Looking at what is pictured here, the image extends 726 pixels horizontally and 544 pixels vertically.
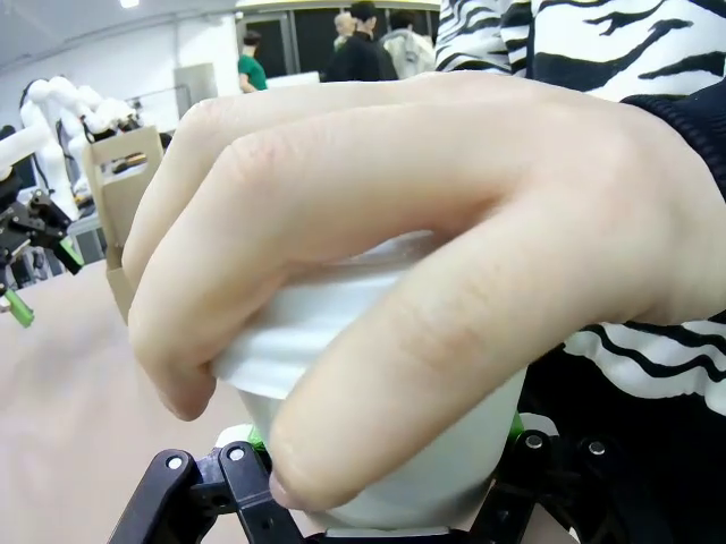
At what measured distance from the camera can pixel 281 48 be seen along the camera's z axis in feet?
18.287

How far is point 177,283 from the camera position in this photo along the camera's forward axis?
0.261 ft

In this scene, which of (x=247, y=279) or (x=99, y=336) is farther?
(x=99, y=336)

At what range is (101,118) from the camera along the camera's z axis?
5.450 ft

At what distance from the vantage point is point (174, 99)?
521.3 cm

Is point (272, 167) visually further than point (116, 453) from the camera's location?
No

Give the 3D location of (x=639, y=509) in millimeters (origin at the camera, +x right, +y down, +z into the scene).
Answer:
(70, 58, 76)

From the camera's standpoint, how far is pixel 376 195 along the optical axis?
0.239 feet

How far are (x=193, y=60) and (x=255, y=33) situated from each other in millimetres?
2115

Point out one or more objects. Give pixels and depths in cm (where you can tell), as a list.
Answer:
- carrier (123, 193): 42.4 cm
- cup (431, 476)
- white lid (329, 329)

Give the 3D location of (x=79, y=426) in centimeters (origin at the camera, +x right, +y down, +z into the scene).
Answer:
(-26.1, 13.5, 30.0)

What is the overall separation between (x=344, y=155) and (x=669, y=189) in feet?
0.254

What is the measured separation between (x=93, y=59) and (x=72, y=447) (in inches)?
249.40

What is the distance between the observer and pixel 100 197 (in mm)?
398

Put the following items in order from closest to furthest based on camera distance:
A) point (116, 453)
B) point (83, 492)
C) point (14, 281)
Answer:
1. point (83, 492)
2. point (116, 453)
3. point (14, 281)

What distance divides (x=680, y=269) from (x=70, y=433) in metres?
0.428

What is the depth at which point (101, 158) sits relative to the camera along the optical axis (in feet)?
1.318

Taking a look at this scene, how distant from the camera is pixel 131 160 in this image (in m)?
1.767
